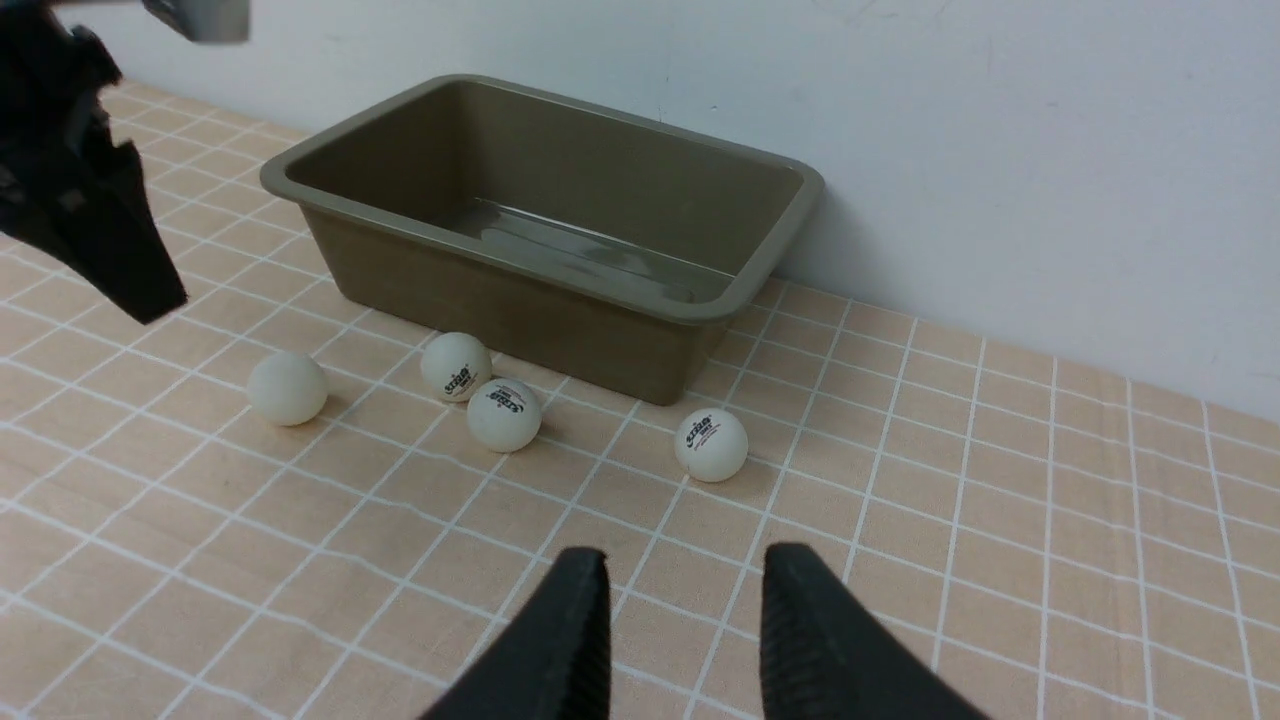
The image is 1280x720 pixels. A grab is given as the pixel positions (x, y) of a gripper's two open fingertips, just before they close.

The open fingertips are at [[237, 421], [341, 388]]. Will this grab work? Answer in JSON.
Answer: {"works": true}

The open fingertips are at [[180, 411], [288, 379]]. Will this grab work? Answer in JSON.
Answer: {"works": false, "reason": "slips"}

